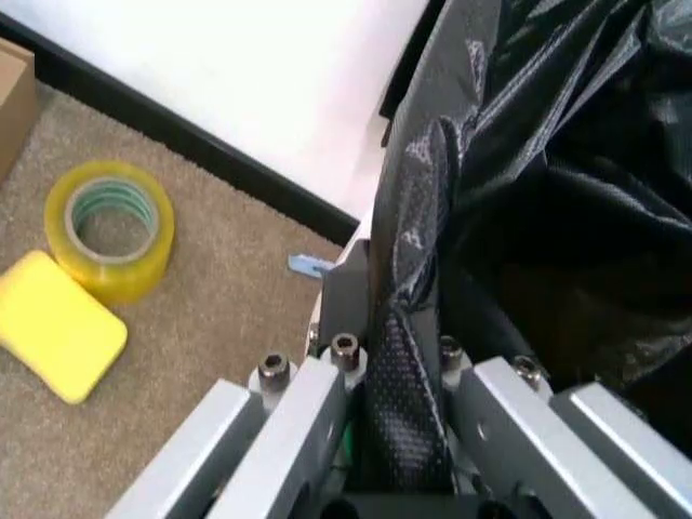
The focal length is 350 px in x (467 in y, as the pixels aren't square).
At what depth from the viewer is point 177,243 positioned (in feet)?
1.496

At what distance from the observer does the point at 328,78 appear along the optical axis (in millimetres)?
415

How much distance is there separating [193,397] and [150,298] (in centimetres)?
10.3

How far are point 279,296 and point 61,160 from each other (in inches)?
11.70

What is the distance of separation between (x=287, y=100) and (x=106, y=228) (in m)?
0.249

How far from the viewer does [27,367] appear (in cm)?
33.6

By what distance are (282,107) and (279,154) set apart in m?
0.060

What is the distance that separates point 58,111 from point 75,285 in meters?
0.207

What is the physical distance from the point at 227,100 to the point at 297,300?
0.224 meters

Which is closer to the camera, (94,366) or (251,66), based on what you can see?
(94,366)

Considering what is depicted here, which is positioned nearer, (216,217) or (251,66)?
(251,66)

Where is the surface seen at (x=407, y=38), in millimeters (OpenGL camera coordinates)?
(65, 182, -376)

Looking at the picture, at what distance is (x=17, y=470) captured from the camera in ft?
1.007

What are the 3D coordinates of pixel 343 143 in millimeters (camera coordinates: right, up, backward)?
(-5, 121, -471)

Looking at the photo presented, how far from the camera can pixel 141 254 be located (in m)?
0.387

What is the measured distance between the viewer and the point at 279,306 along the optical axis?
49.6 centimetres

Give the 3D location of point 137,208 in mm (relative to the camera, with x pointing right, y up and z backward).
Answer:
(-258, 51, -426)

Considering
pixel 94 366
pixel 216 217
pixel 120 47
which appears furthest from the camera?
pixel 216 217

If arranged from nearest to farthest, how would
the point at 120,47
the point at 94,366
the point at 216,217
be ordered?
the point at 94,366, the point at 120,47, the point at 216,217

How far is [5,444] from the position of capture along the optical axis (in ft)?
1.015

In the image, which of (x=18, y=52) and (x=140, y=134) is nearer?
(x=18, y=52)

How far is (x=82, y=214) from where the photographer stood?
398 millimetres

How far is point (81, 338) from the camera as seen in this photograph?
34.3 centimetres
